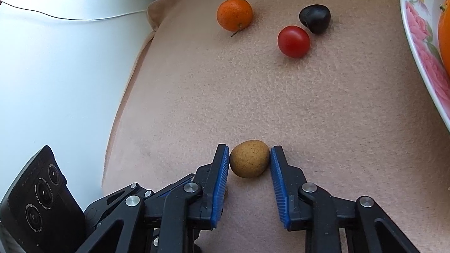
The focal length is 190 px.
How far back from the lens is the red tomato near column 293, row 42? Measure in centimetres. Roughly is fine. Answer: 13 centimetres.
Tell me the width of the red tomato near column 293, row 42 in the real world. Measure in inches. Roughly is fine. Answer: 1 inch.
